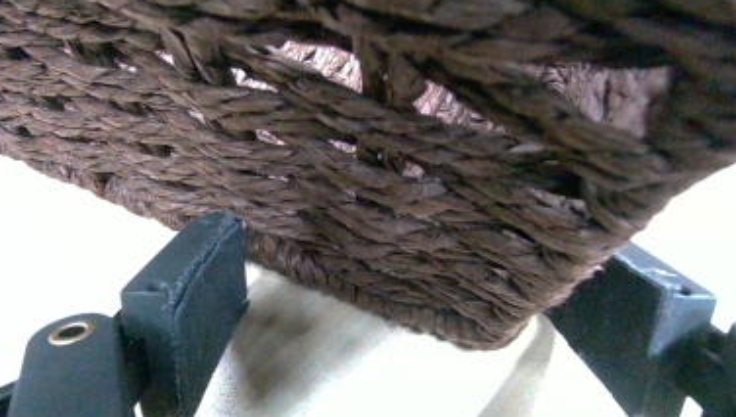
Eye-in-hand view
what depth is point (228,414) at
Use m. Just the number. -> 0.085
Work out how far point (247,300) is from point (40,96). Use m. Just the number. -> 0.058
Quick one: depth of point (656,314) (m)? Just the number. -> 0.062
